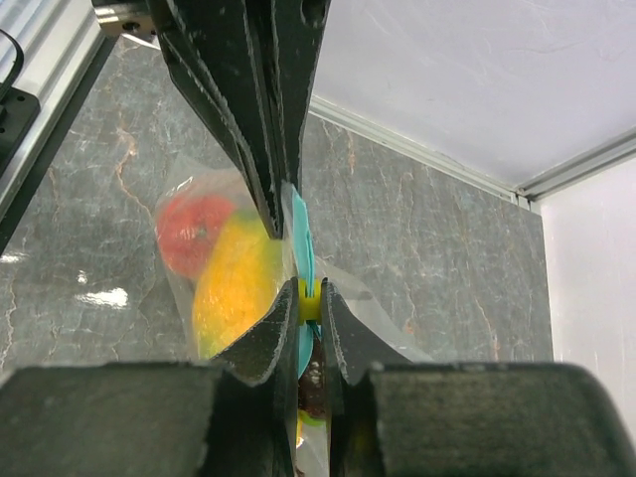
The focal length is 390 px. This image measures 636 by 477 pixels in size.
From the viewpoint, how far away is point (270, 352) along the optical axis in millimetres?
84

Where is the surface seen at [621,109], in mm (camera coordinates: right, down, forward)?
(429, -182, 540)

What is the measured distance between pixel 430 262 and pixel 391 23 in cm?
31.7

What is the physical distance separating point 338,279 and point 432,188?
230 mm

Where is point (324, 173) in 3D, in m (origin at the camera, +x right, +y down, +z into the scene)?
(0.011, -0.088, 0.518)

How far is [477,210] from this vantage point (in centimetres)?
61.8

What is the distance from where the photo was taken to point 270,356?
81mm

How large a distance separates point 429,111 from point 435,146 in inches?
3.31

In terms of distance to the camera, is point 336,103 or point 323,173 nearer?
point 323,173

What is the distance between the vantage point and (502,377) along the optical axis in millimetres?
33

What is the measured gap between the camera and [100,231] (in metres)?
0.38

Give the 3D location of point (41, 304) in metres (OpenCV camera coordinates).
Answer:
(-0.245, 0.058, 0.343)

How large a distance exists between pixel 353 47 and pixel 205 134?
0.24 m

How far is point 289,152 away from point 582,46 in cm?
51.8

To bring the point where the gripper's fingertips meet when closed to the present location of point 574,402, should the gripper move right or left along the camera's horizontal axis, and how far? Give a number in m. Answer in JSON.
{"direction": "right", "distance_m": 0.023}

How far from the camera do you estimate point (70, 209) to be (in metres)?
0.38

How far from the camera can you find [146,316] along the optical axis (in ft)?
1.23

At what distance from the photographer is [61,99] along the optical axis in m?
0.41

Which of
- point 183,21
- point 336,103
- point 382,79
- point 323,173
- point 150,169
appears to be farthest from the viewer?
point 336,103

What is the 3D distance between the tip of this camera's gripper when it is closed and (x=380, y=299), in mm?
354

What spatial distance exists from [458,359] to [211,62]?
505mm

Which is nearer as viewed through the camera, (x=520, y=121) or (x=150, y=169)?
(x=150, y=169)

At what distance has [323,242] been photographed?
1.582 feet

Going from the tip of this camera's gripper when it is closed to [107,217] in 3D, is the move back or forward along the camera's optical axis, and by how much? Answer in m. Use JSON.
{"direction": "forward", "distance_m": 0.241}

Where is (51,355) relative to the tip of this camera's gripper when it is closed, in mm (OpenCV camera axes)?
(-229, 80, 185)

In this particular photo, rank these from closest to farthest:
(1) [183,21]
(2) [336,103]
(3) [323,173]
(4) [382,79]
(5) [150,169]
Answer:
(1) [183,21] → (5) [150,169] → (3) [323,173] → (4) [382,79] → (2) [336,103]

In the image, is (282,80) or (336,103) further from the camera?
(336,103)
